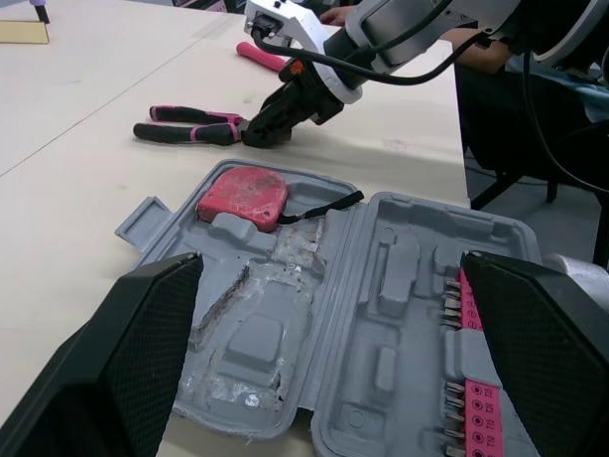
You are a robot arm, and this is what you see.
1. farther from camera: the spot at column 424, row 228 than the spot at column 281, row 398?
Yes.
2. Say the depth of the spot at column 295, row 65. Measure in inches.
Roughly 12.9 inches from the viewpoint.
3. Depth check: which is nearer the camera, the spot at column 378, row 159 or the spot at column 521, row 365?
The spot at column 521, row 365 is nearer the lens.
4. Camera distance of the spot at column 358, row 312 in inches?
Looks like 8.9 inches.
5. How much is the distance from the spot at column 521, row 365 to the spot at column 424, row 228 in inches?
About 8.9 inches apart.
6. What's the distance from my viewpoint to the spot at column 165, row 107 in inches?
Estimated at 16.1 inches.
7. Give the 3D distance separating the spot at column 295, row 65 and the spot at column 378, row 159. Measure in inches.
Estimated: 4.6 inches.
